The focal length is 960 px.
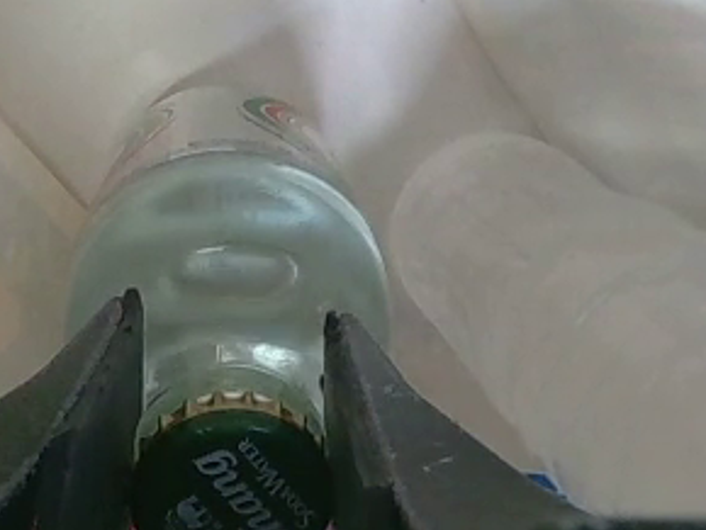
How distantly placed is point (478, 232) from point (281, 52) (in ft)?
0.251

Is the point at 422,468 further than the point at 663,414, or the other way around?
the point at 663,414

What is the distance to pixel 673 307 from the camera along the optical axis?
0.618 ft

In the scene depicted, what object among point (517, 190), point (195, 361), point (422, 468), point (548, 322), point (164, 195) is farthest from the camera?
point (517, 190)

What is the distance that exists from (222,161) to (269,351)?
4.0 cm

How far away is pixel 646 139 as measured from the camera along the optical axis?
241 millimetres

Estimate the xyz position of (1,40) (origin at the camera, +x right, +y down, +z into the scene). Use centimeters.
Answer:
(-9.6, -6.1, 25.1)

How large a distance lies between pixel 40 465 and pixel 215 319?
0.242 feet

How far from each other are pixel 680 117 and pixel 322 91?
0.332 feet

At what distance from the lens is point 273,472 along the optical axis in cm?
12.2

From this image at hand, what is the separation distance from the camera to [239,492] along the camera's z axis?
122 mm

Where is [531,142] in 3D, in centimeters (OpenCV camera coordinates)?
(5.2, -3.6, 28.2)

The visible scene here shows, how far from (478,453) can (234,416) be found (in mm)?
37

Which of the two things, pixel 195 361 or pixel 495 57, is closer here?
pixel 195 361

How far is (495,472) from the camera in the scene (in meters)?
0.088

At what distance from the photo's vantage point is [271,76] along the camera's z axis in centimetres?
27.3

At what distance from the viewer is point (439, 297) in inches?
10.71

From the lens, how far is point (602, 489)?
0.189m

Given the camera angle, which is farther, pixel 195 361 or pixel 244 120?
pixel 244 120

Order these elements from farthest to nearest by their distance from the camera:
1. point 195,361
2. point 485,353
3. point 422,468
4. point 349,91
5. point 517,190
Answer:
point 349,91 → point 517,190 → point 485,353 → point 195,361 → point 422,468

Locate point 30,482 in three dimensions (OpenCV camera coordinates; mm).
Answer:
(-27, 18, 79)

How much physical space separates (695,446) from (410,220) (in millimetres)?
134

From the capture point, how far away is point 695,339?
17.9 centimetres
